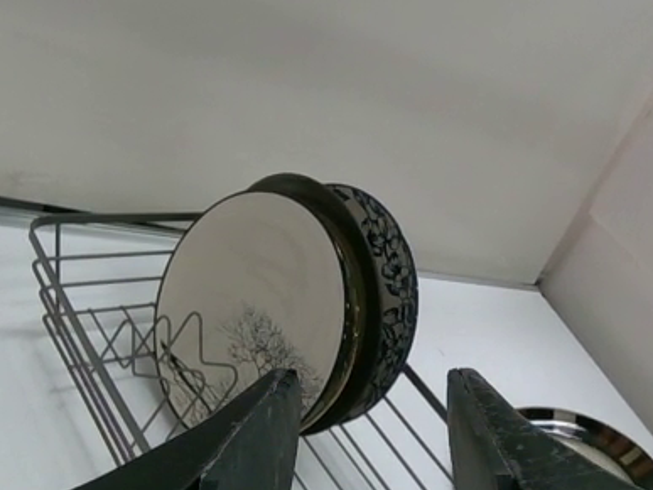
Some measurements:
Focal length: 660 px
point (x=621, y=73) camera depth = 36.1 inches
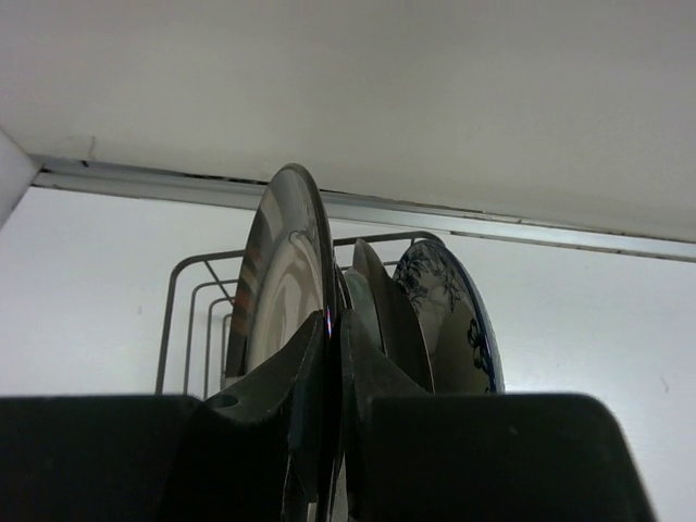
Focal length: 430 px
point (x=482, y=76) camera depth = 15.6 inches
